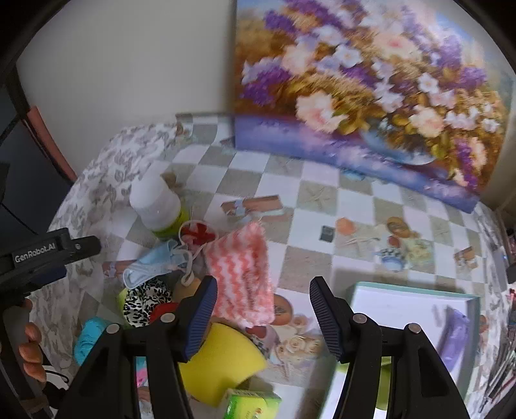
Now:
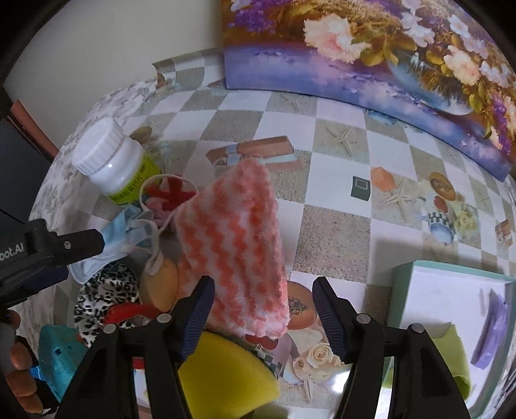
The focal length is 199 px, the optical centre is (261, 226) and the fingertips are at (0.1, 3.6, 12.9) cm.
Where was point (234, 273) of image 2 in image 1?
[241, 285]
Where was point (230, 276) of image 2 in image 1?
[238, 287]
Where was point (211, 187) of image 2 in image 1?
[230, 236]
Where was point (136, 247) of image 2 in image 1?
[177, 267]
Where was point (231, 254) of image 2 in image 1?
[239, 274]
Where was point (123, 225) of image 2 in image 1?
[167, 252]
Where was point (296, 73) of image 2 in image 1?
[289, 141]
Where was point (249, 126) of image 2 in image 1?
[251, 185]
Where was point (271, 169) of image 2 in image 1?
[265, 220]
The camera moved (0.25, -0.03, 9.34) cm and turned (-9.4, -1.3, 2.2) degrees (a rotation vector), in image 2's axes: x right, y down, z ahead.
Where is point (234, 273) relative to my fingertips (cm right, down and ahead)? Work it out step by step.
Match in image 1: (241, 285)
Lens distortion: too large to triangulate
Estimated depth ~ 12.2 cm
Right of the camera = (x - centre x) * depth / focal length = (234 - 261) * 12.2 / 199 = -1.7 cm
Down from the camera = (y - centre y) * depth / focal length = (273 - 226) * 12.2 / 199 = 2.9 cm
Offset = (right, down, depth) - fingertips = (-1.7, 2.9, 12.2) - (0.1, 3.6, 12.9) = (-1.8, -0.7, -0.7) cm
Between the fingers? yes
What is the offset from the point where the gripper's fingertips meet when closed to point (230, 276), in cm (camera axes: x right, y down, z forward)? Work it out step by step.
Match in image 1: (238, 287)
Lens distortion: too large to triangulate
Estimated depth ~ 12.3 cm
Right of the camera = (x - centre x) * depth / focal length = (230 - 261) * 12.3 / 199 = -1.9 cm
Down from the camera = (y - centre y) * depth / focal length = (276 - 226) * 12.3 / 199 = 3.1 cm
Offset = (right, down, depth) - fingertips = (-1.9, 3.1, 12.3) - (0.1, 3.6, 12.9) = (-2.0, -0.5, -0.6) cm
Between the fingers? maybe
